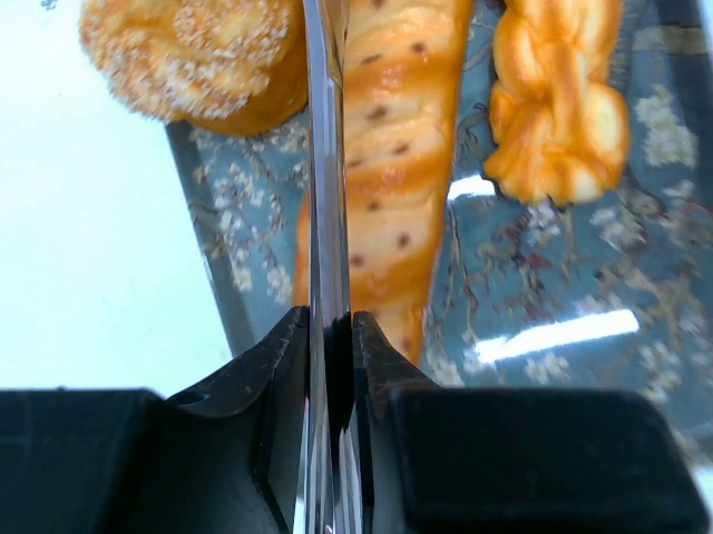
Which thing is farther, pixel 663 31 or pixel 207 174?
pixel 207 174

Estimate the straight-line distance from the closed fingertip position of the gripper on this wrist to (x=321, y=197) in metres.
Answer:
0.043

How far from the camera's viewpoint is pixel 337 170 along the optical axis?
0.505 feet

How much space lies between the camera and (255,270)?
0.309 meters

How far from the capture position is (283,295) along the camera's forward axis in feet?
1.001

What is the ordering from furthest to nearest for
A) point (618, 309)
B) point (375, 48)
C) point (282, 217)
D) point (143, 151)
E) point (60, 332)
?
point (60, 332) > point (143, 151) > point (282, 217) > point (618, 309) > point (375, 48)

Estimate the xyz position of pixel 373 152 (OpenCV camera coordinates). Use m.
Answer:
(0.013, -0.062, 0.228)

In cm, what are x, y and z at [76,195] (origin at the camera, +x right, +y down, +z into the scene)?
(-21.7, -6.1, 34.5)

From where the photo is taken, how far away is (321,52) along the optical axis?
0.154m

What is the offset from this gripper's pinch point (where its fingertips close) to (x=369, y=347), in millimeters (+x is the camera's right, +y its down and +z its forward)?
(11, 2, -40)

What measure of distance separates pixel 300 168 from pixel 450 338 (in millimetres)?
148

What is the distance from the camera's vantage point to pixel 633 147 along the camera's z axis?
0.240 m

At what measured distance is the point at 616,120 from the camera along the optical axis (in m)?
0.222

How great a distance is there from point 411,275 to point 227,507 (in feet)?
0.571

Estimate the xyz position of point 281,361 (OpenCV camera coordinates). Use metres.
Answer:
(-0.016, 0.021, 0.104)

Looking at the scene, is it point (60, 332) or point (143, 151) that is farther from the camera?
point (60, 332)

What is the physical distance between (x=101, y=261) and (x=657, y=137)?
15.27 inches

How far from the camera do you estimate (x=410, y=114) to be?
22.4 cm

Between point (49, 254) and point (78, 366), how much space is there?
97mm

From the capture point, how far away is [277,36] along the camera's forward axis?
0.683 ft

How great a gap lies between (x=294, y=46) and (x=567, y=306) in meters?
0.211

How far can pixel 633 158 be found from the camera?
24.1cm

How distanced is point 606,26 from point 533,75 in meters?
0.040

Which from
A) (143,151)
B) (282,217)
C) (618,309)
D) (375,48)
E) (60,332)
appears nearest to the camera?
(375,48)

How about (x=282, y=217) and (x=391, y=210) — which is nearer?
(x=391, y=210)

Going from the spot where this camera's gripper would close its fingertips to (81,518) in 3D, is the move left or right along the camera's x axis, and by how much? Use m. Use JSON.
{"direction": "left", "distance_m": 0.017}

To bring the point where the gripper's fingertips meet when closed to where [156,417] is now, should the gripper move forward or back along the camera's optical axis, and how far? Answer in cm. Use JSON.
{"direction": "back", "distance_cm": 10.1}
